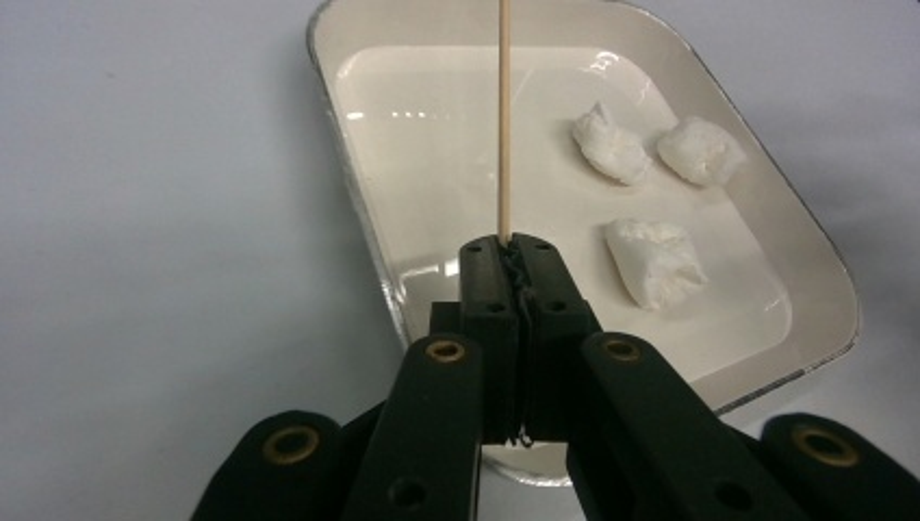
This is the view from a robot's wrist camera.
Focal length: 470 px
Depth reading at the white cotton wad @ 649,246?
Answer:
about 14.0 cm
Measure the width of the white cotton wad @ 649,246 from the image.
Answer:
about 2.3 cm
what depth is the shallow white tray at
Answer:
about 16.4 cm
